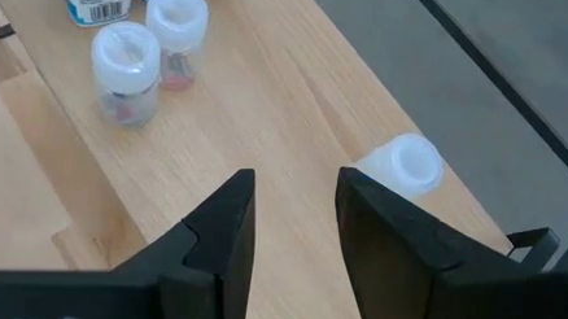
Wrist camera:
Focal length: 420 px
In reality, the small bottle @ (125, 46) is 3.0cm wide.
